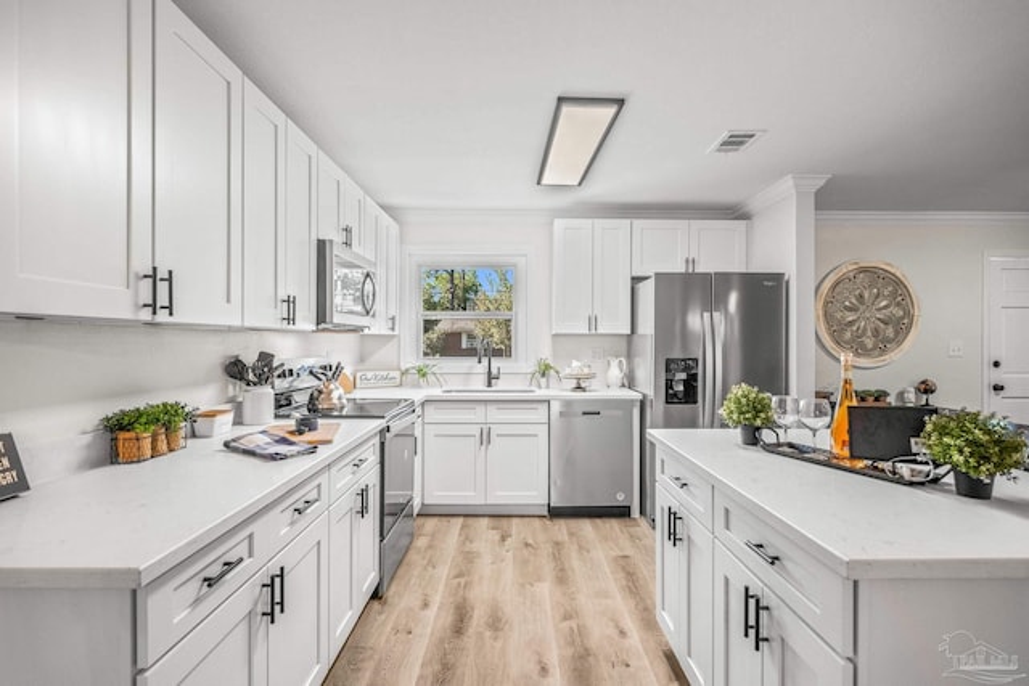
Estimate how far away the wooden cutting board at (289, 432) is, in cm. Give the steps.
Endpoints: (265, 430), (340, 427)
True span ≈ 30.2 cm
Span in pixels = √((340 − 265)² + (430 − 427)²) = 75 px
Focal length ≈ 500 px
Distance from the camera = focal length × true span / span in pixels = 500 × 30.2 / 75 = 201.3 cm
